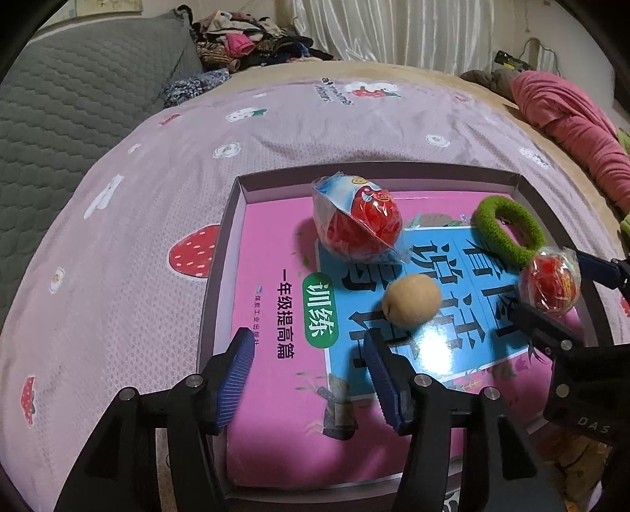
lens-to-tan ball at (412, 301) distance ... 0.120 m.
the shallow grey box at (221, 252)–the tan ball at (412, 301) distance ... 0.120 m.
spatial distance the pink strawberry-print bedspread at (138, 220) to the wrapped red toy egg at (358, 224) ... 0.232 m.
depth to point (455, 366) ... 0.119 m.
